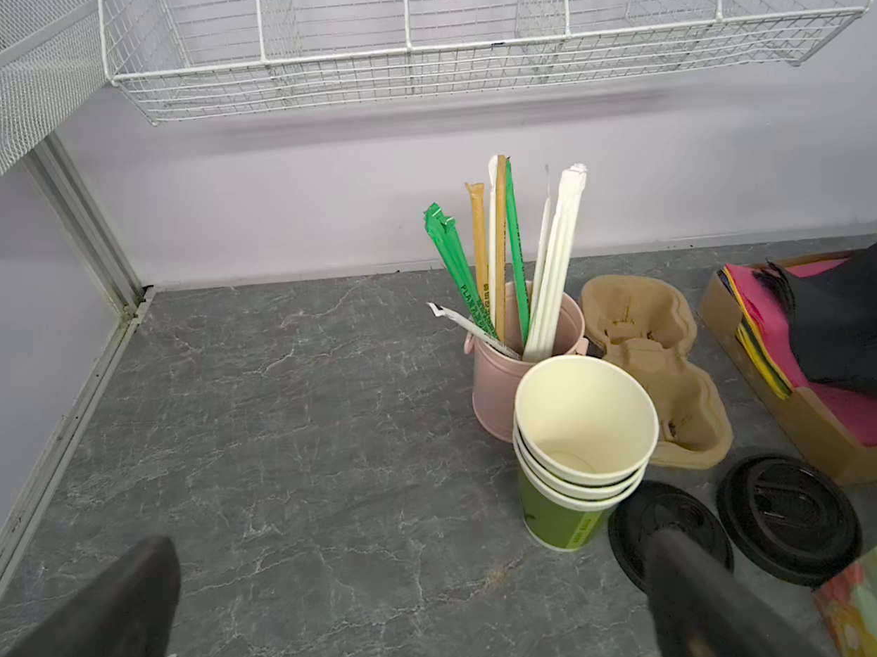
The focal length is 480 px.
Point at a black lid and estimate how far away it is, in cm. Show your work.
Location: (785, 511)
Opposite edges: (749, 558), (828, 479)
Apparent size = sqrt((828 - 749)^2 + (558 - 479)^2) = 112 px
True size: about 8.9 cm
Depth = focal length * true size / apparent size = 480 * 8.9 / 112 = 38.1 cm
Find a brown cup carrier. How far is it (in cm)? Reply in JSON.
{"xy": [640, 317], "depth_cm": 52.9}
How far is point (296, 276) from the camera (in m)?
0.672
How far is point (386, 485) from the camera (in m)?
0.441
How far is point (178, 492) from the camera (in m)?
0.454
